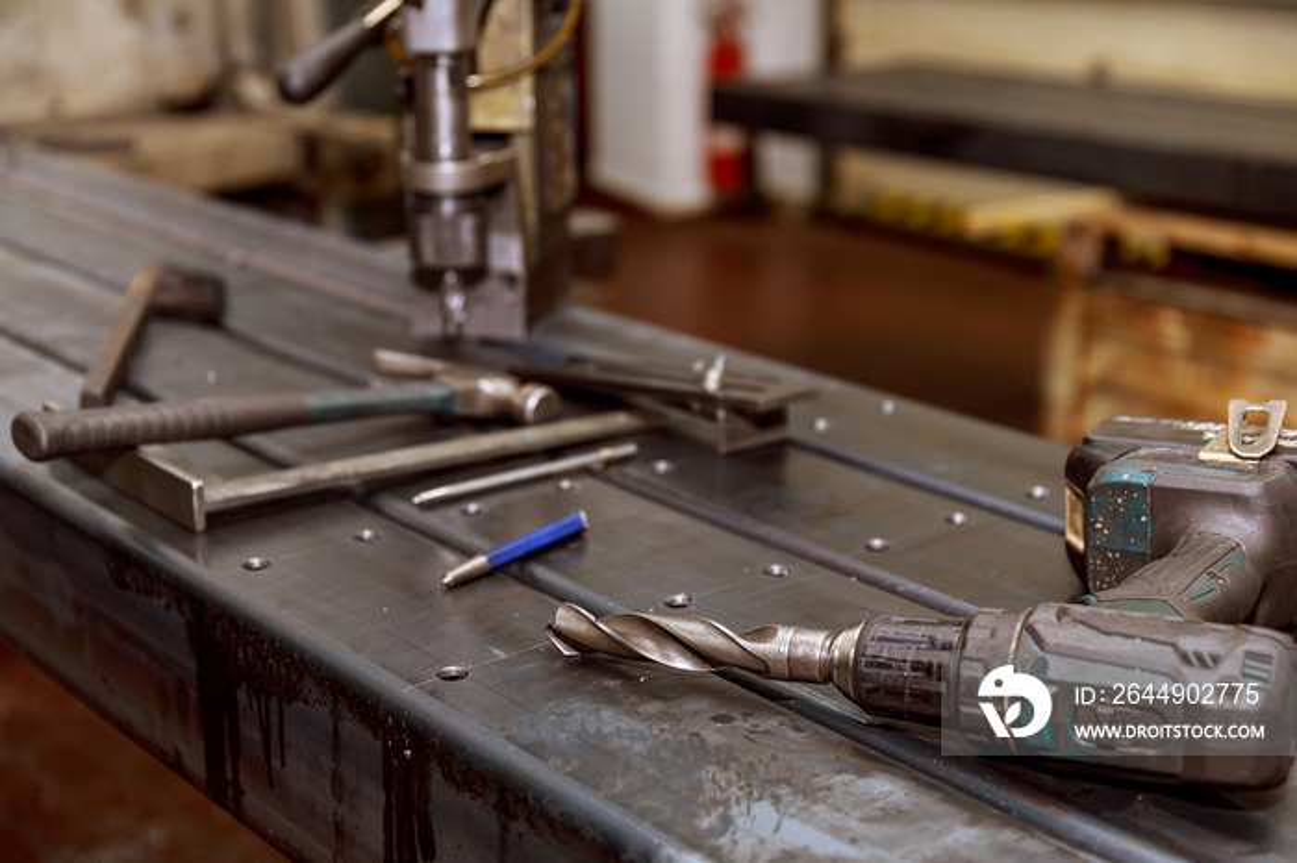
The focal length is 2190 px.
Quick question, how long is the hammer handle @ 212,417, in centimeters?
around 25.1 centimeters
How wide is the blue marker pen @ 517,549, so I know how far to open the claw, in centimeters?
About 1.0 centimeters.
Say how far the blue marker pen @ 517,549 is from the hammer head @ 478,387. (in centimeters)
Just about 21.8 centimeters.
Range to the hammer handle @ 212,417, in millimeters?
I'd estimate 1266 millimeters.
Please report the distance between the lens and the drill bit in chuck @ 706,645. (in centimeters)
Depth: 104.2 centimeters.
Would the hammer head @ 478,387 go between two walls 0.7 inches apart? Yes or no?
No.
